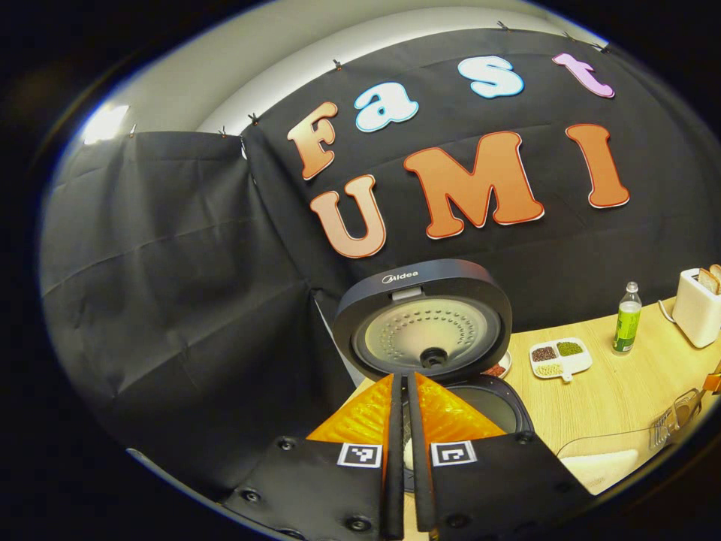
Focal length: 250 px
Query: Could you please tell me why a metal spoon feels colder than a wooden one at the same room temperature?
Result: Metal conducts heat away from your hand faster than wood does, so it feels colder.
Query: How far away does point 320,255 sit from the point where this was shot (mm)? Roughly is fine. Just the number.
Result: 1071
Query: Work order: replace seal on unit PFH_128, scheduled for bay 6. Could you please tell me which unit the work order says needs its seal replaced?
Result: The work order lists unit PFH_128.
Query: Is point 483,103 more remote from the camera than point 327,182? Reply YES or NO.
Result: NO
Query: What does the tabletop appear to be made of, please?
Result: It appears to be made of light-coloured wood or a wood-look material.
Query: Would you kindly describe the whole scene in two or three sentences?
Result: A gripper with orange and black fingers is in front of an open Midea cooker on a light wooden table. To the right are a divided dish of small items, a plastic bottle and a white toaster holding bread. Black fabric hangs behind them, decorated with large letters reading "Fast UMI".
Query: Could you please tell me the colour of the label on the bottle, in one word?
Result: Green
